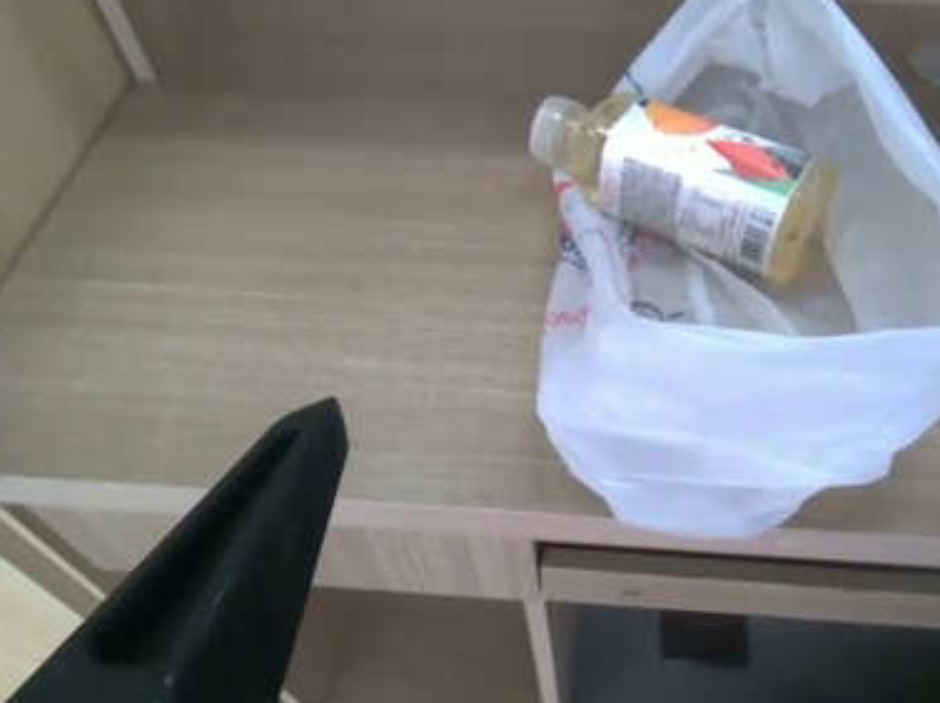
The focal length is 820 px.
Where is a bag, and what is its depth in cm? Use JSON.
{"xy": [741, 395], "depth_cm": 29.9}
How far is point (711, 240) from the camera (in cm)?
43.7
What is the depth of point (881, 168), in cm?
39.3
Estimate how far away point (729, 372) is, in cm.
29.1
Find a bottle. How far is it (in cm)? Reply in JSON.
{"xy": [724, 190], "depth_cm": 41.8}
